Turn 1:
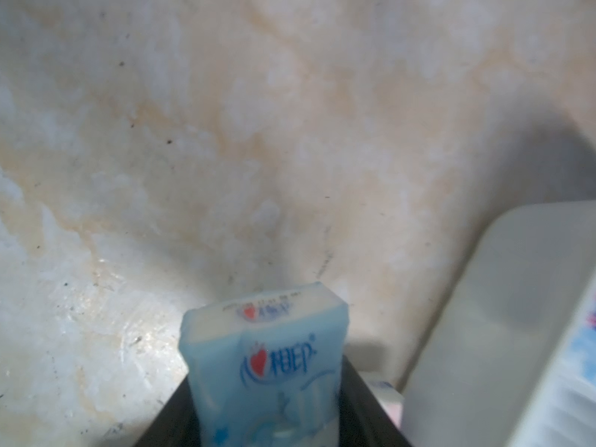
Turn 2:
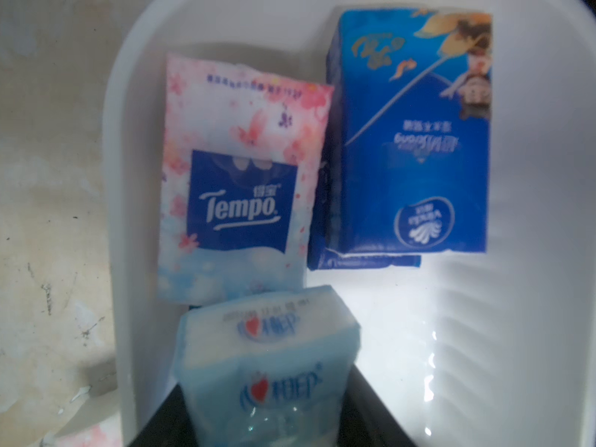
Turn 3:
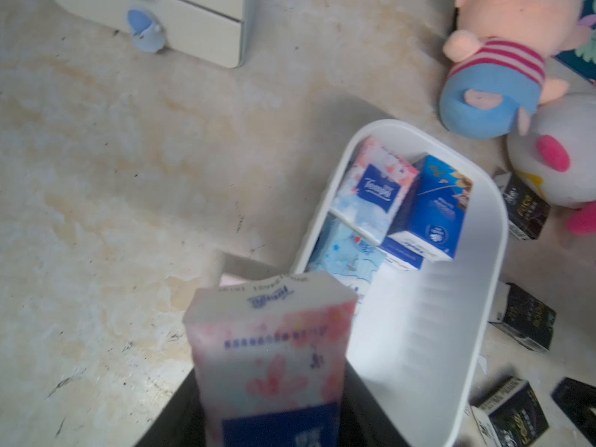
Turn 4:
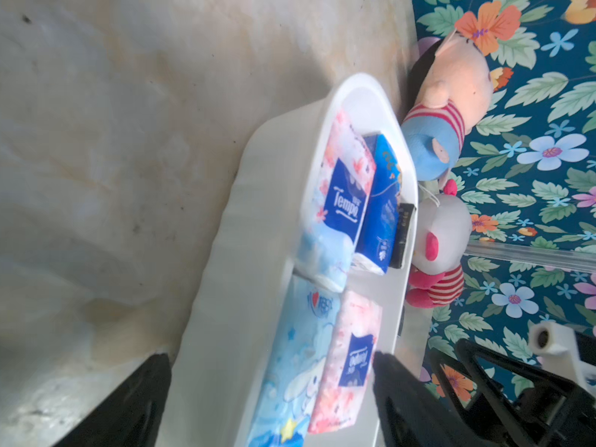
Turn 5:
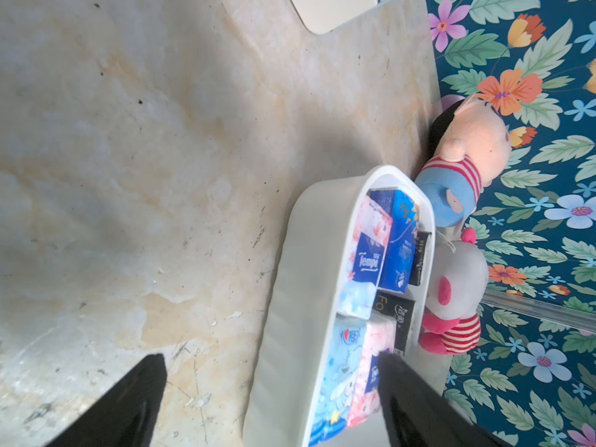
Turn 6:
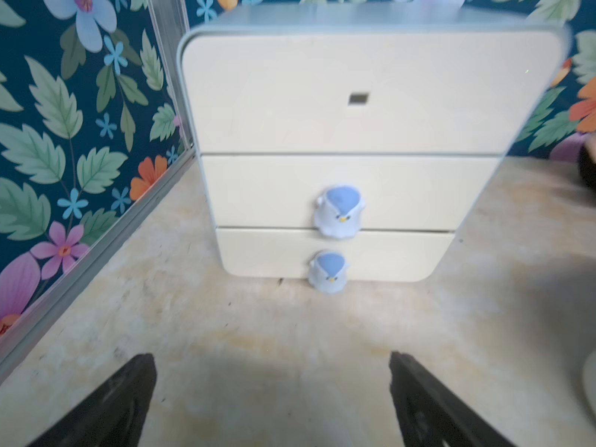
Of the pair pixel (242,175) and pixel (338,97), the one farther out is pixel (242,175).
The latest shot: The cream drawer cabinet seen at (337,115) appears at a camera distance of 0.13 meters.
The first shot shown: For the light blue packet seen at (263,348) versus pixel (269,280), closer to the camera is the light blue packet seen at (263,348).
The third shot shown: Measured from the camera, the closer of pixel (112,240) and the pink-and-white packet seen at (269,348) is the pink-and-white packet seen at (269,348).
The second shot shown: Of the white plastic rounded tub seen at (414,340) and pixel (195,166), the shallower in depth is pixel (195,166).
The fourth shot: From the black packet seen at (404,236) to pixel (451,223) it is 0.24 meters.
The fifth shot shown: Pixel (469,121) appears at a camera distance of 0.34 meters.
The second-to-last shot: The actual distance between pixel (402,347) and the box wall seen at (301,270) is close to 0.13 meters.
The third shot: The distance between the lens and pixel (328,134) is 0.28 meters.
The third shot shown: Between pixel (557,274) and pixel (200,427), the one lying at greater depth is pixel (557,274).
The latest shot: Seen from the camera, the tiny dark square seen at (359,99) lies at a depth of 0.12 meters.
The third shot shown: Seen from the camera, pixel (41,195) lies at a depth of 0.20 meters.
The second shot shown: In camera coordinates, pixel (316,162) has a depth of 0.08 meters.
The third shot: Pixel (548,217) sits 0.35 meters from the camera.
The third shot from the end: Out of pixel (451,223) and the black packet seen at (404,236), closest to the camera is the black packet seen at (404,236).
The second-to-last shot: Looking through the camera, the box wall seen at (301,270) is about 0.17 meters away.
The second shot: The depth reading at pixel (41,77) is 0.12 meters.
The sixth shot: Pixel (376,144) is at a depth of 0.14 meters.
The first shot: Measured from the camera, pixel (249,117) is 0.13 meters away.
